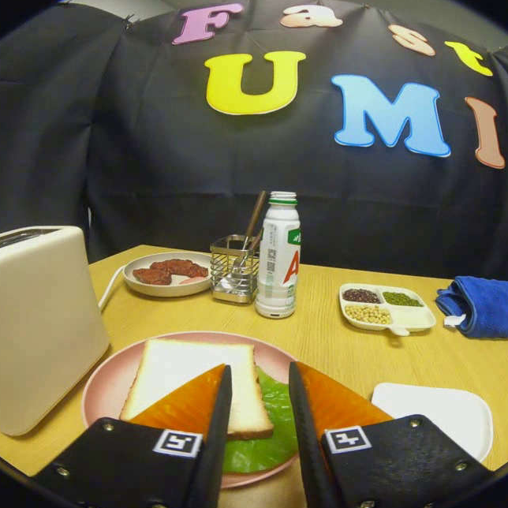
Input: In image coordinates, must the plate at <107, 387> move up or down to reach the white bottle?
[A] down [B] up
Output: B
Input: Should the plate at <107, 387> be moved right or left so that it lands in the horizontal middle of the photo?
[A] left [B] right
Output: B
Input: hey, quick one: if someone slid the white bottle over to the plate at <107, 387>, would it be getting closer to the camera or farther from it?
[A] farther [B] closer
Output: B
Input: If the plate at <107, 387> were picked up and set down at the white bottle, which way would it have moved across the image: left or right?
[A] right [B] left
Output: A
